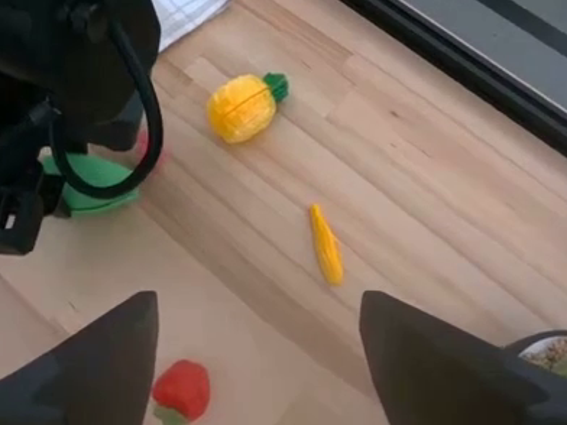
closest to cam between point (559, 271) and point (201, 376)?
point (201, 376)

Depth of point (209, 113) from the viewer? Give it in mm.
approx. 380 mm

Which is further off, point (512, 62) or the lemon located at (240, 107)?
point (512, 62)

